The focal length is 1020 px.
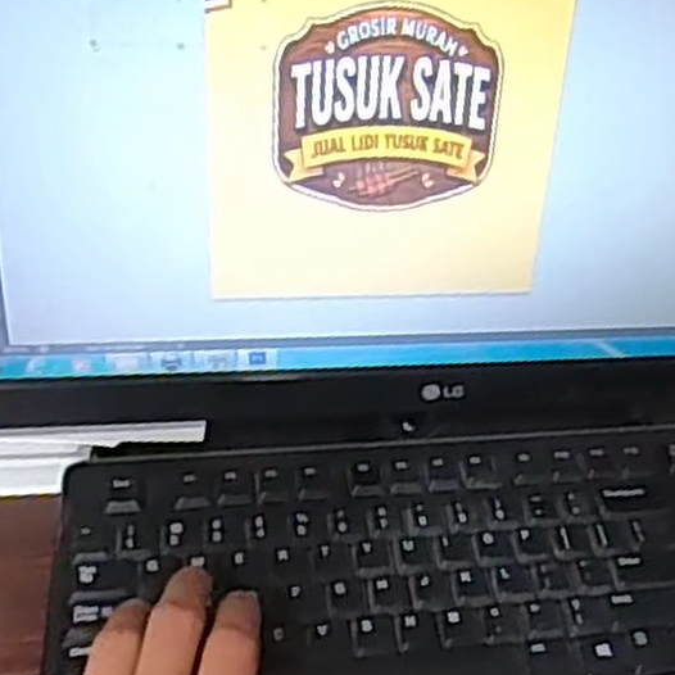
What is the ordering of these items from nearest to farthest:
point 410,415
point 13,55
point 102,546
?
point 13,55, point 102,546, point 410,415

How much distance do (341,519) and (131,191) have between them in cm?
18.3

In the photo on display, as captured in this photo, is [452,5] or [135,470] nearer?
[452,5]

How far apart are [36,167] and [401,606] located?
240 millimetres

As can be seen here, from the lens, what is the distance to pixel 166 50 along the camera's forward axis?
1.252ft

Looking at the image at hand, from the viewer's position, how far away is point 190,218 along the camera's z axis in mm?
425

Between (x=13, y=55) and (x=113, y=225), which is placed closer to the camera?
(x=13, y=55)

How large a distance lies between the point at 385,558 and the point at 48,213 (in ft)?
0.696

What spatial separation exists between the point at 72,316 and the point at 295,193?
109 millimetres

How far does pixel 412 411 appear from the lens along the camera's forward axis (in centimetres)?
58.2

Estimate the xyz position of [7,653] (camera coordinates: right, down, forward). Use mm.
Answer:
(-143, 137, 475)

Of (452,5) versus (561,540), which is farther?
(561,540)

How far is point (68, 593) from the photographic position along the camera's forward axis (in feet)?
1.517

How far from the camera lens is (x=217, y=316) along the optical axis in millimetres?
463

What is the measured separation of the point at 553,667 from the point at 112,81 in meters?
0.302

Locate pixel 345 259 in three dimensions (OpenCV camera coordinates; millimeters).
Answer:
(4, -33, 438)

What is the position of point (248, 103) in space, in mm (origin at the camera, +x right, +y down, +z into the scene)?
(-34, -91, 397)

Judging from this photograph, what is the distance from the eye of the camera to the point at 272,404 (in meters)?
0.582

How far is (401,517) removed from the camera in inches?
19.43

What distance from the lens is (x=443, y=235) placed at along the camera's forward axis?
0.436m

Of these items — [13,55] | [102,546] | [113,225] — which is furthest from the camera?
[102,546]

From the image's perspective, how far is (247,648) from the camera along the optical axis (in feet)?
1.243

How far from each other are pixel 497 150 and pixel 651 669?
9.23 inches
